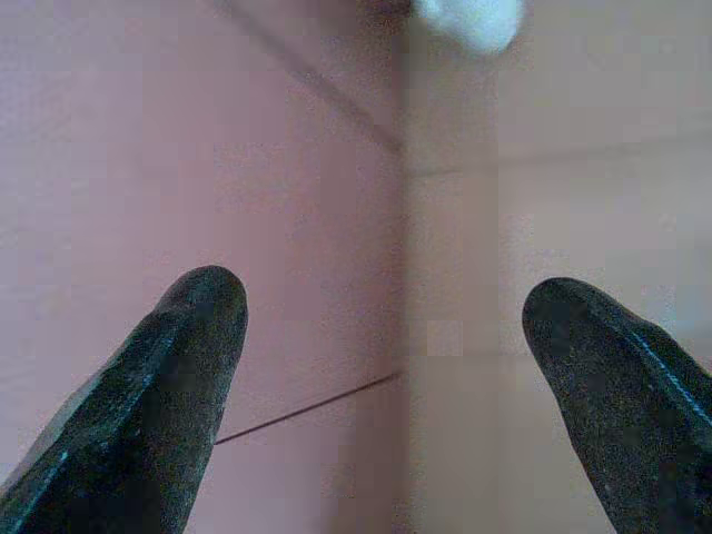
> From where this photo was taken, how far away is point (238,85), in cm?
37.1 centimetres.
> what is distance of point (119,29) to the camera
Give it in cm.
27.7 centimetres.
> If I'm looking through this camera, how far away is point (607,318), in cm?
7.7 centimetres.
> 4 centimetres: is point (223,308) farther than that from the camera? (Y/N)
Y.
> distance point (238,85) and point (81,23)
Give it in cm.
13.0 centimetres.
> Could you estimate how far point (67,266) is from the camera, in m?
0.243 metres.
